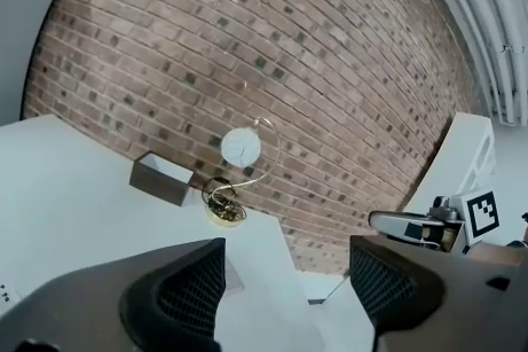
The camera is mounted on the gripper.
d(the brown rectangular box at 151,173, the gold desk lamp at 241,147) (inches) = 12
